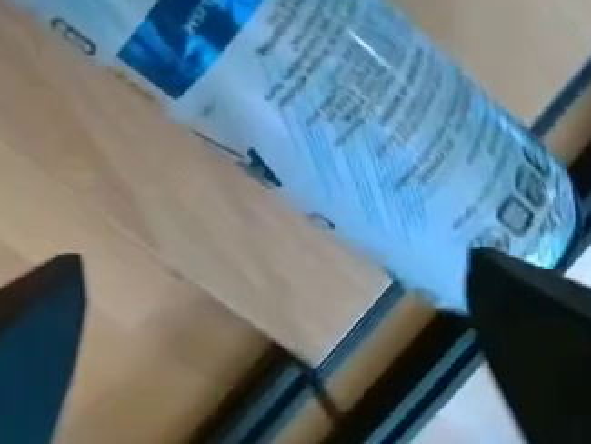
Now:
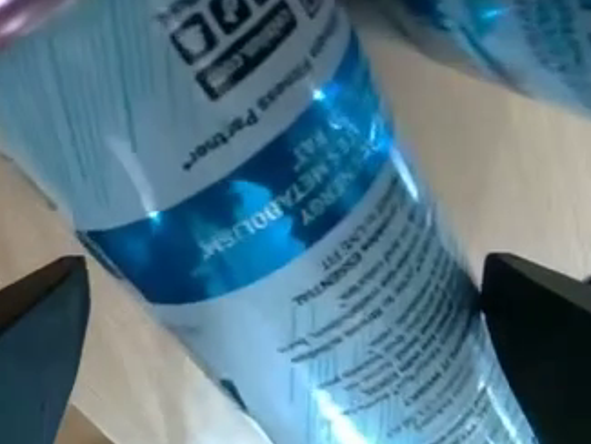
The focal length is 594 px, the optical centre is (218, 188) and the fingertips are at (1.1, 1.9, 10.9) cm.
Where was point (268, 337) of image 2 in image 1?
[254, 90]
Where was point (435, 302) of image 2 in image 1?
[374, 39]
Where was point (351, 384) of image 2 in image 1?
[330, 115]
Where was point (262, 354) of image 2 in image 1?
[257, 108]
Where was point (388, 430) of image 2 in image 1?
[376, 150]
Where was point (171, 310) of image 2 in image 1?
[187, 97]
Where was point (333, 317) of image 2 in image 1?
[293, 60]
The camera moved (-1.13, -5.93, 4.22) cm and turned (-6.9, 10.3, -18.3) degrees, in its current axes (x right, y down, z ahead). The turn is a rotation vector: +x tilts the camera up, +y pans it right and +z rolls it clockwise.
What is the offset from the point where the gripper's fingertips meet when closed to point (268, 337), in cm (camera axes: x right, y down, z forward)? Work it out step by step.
Match in image 1: (254, 90)
Lens distortion: small
Without the rotation = (254, 90) rotated by (6.9, -10.3, 18.3) degrees = (190, 15)
Disparity in y = 15 − 337 = -322 px
Pixels from centre = 15 − 188 = -173 px
Depth = (focal length × move down − pixels from centre × move ahead) / disparity = (594 × (-5.93) − (-173) × 4.22) / (-322) = (-3522.42 − (-730.06)) / (-322) = -2792.36 / (-322) = 8.7 cm
Right of the camera = (x − centre x) × depth / focal length = (268 − 218) × 8.7 / 594 = 0.7 cm
Down from the camera = (y − centre y) × depth / focal length = (337 − 188) × 8.7 / 594 = 2.2 cm
Offset = (right, down, depth) − fingertips = (0.7, 2.2, 8.7) − (1.1, 1.9, 10.9) = (-0.4, 0.3, -2.2) cm
Would the fingertips close on that exact spot? yes
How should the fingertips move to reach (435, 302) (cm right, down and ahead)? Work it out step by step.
Match in image 1: (374, 39)
Lens distortion: small
Without the rotation = (374, 39) rotated by (6.9, -10.3, 18.3) degrees = (318, 9)
Disparity in y = 9 − 302 = -293 px
Pixels from centre = 9 − 188 = -179 px
Depth = (focal length × move down − pixels from centre × move ahead) / disparity = (594 × (-5.93) − (-179) × 4.22) / (-293) = (-3522.42 − (-755.38)) / (-293) = -2767.04 / (-293) = 9.4 cm
Right of the camera = (x − centre x) × depth / focal length = (435 − 218) × 9.4 / 594 = 3.4 cm
Down from the camera = (y − centre y) × depth / focal length = (302 − 188) × 9.4 / 594 = 1.8 cm
Offset = (right, down, depth) − fingertips = (3.4, 1.8, 9.4) − (1.1, 1.9, 10.9) = (2.3, -0.1, -1.5) cm
Would the fingertips close on that exact spot? maybe
